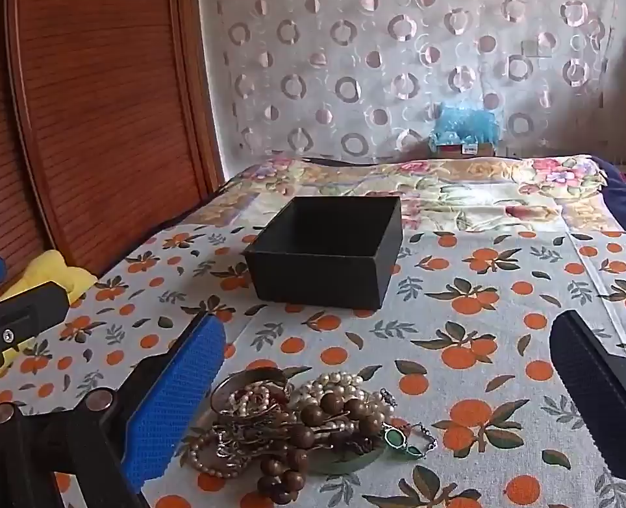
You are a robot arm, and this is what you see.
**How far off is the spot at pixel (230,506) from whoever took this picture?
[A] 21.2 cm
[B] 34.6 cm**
A

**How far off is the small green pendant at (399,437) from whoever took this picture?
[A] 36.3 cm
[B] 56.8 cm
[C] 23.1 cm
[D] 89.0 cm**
C

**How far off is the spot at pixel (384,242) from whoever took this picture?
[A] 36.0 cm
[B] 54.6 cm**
A

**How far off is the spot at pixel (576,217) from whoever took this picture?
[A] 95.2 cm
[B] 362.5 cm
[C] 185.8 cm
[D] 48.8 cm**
A

